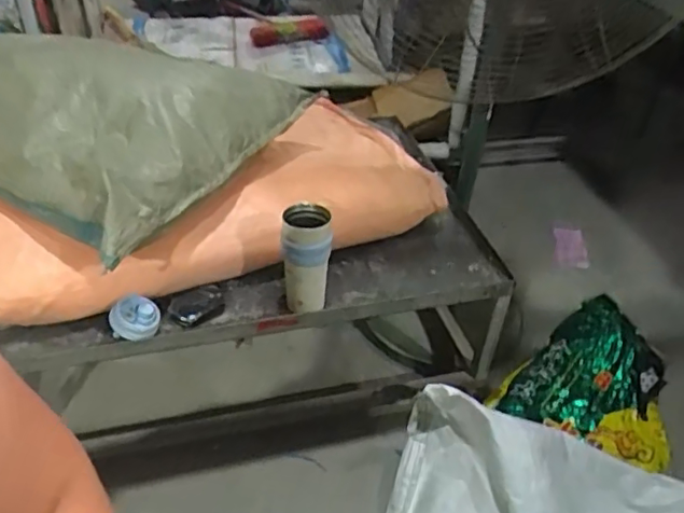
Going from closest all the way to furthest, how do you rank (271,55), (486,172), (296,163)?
(296,163) < (486,172) < (271,55)

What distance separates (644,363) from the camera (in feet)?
4.738

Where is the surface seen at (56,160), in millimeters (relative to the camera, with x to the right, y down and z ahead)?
(-473, -160, 1029)

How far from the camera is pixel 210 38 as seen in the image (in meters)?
2.727

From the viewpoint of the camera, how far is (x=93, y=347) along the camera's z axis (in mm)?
1054

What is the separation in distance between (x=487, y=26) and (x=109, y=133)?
33.01 inches

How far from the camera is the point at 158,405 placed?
4.707ft

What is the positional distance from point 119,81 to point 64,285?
14.63 inches

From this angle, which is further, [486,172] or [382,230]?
[486,172]

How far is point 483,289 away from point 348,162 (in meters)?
0.350

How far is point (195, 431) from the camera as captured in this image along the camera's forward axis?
1284 millimetres

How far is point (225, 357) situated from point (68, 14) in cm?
170.1

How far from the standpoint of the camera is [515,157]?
7.133ft

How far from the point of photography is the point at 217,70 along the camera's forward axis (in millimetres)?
1129

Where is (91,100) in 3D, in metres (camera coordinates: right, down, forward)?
(-0.425, -0.263, 1.053)

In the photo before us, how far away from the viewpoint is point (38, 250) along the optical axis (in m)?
1.082

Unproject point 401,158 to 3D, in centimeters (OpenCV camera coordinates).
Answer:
(11.5, -18.9, 124.1)

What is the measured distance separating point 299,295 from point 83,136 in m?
0.452

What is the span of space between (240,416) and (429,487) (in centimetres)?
39.7

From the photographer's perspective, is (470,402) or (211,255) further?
(470,402)

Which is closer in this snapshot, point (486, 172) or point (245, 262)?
point (245, 262)

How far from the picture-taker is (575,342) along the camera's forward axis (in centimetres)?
146.3

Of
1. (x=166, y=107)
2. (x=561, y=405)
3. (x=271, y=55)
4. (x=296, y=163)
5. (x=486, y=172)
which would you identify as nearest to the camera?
(x=166, y=107)
